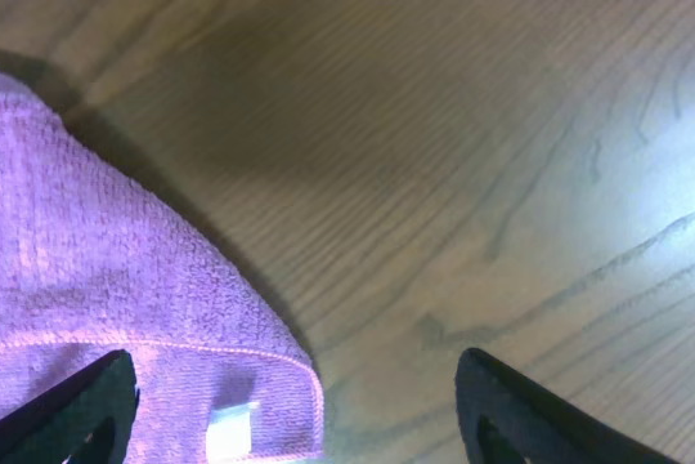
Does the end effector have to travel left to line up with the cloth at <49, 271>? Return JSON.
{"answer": true}
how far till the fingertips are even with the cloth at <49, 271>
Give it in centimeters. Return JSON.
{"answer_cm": 8.3}
